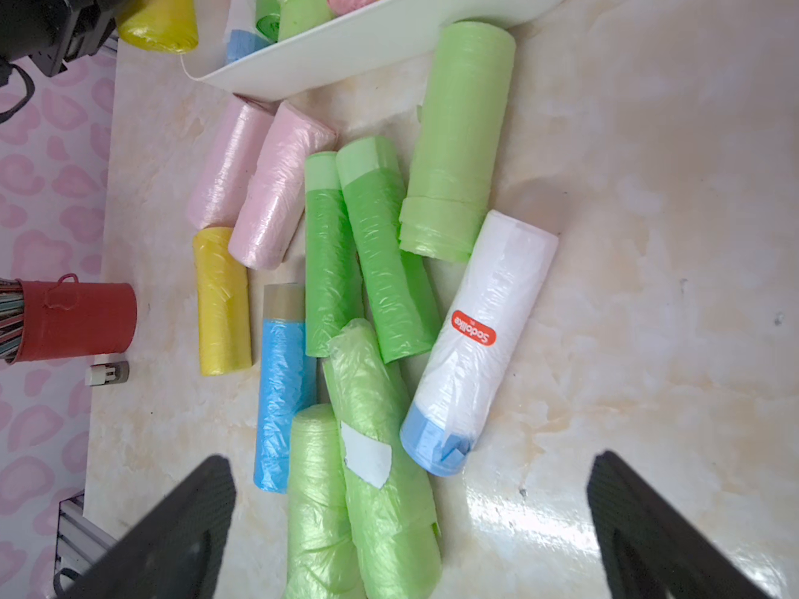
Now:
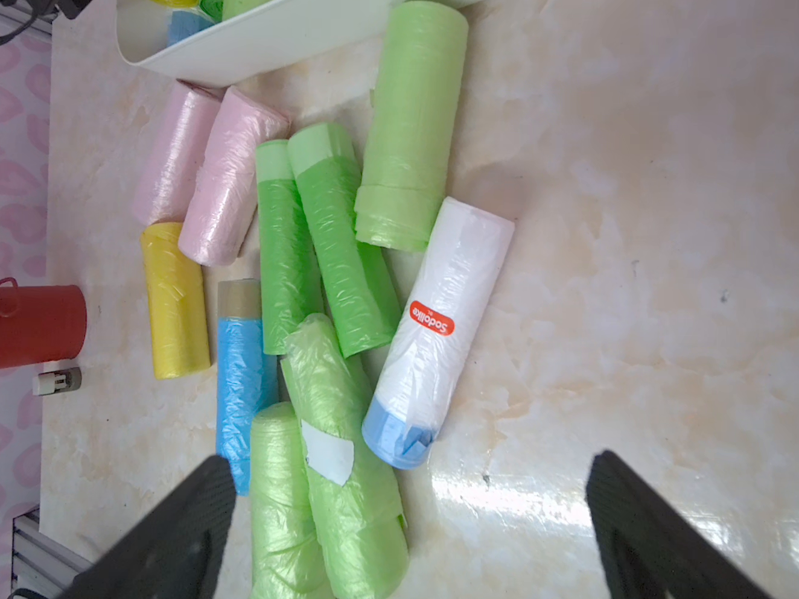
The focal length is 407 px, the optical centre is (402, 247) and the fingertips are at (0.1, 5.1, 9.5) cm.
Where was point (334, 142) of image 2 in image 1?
[381, 154]
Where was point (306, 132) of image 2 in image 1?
[355, 145]
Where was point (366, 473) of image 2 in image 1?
[403, 478]
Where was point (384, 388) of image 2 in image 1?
[424, 395]
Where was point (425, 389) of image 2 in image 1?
[465, 397]
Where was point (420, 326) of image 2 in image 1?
[461, 335]
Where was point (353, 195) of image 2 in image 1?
[399, 206]
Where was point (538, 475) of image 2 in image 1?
[577, 492]
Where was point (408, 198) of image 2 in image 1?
[453, 210]
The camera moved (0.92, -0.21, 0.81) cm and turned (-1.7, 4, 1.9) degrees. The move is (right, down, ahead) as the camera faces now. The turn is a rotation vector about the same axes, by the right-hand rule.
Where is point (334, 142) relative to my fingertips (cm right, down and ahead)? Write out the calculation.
Same point in image 1: (381, 154)
Lens distortion: small
Without the rotation = (381, 154) rotated by (1.7, -4, -1.9) degrees = (349, 142)
Shift in x = 349 - 334 = 15 px
Pixels from centre = 349 - 402 = -53 px
Depth = (focal length * move right - pixels from centre * move ahead) / shift = (407 * 0.92 - (-53) * 0.81) / 15 = (374.44 - (-42.93)) / 15 = 417.37 / 15 = 27.8 cm
Right of the camera ≈ -4.6 cm
Down from the camera ≈ -6.7 cm
Offset = (right, down, depth) - fingertips = (-4.6, -6.7, 27.8) - (0.1, 5.1, 9.5) = (-4.7, -11.8, 18.3) cm
Between the fingers? no
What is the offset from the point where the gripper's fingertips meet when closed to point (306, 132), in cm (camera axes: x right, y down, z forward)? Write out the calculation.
Same point in image 1: (355, 145)
Lens distortion: small
Without the rotation = (355, 145) rotated by (1.7, -4, -1.9) degrees = (322, 133)
Shift in x = 322 - 306 = 16 px
Pixels from centre = 322 - 402 = -80 px
Depth = (focal length * move right - pixels from centre * move ahead) / shift = (407 * 0.92 - (-80) * 0.81) / 16 = (374.44 - (-64.8)) / 16 = 439.24 / 16 = 27.5 cm
Right of the camera ≈ -6.4 cm
Down from the camera ≈ -7.2 cm
Offset = (right, down, depth) - fingertips = (-6.4, -7.2, 27.5) - (0.1, 5.1, 9.5) = (-6.5, -12.3, 18.0) cm
Between the fingers? no
